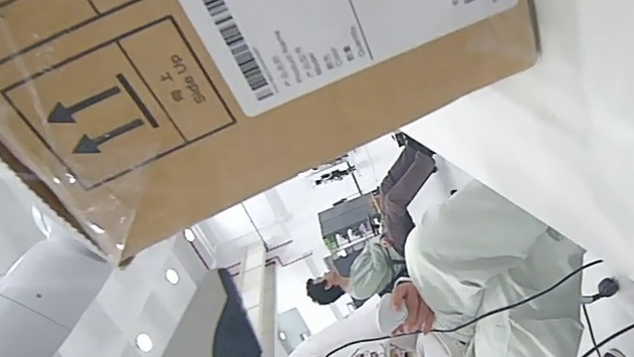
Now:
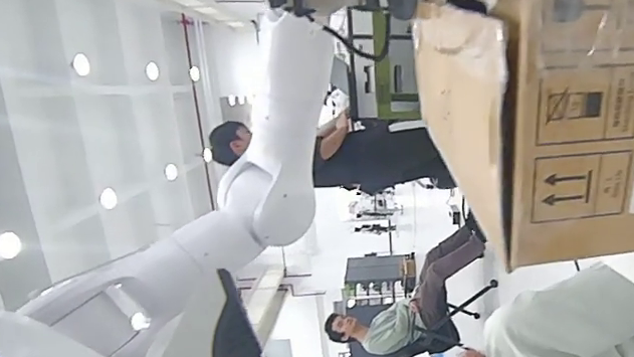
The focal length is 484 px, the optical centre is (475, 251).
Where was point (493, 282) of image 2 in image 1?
[450, 193]
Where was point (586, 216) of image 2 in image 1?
[170, 150]
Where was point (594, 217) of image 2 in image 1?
[187, 146]
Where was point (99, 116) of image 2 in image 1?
hidden
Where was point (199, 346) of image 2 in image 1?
on the gripper
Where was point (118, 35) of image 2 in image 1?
out of view
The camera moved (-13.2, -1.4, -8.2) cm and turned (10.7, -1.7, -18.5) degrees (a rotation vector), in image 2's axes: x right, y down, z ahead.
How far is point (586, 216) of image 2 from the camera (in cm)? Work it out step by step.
Same point in image 1: (170, 150)
Lens distortion: small
With the camera's turn undone = (170, 150) rotated by (-10.7, 1.7, 18.5) degrees = (231, 157)
Shift in x = 231 − 586 = -355 px
Pixels from centre = 231 − 475 = -244 px
Depth = (focal length × move right − pixels from centre × move ahead) / shift = (484 × (-13.2) − (-244) × (-8.2)) / (-355) = (-6388.8 − 2000.8) / (-355) = -8389.6 / (-355) = 23.6 cm
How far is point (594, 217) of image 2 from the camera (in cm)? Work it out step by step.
Same point in image 1: (187, 146)
Lens distortion: small
With the camera's turn undone = (187, 146) rotated by (-10.7, 1.7, 18.5) degrees = (248, 159)
Shift in x = 248 − 594 = -346 px
Pixels from centre = 248 − 475 = -227 px
Depth = (focal length × move right − pixels from centre × move ahead) / shift = (484 × (-13.2) − (-227) × (-8.2)) / (-346) = (-6388.8 − 1861.4) / (-346) = -8250.2 / (-346) = 23.8 cm
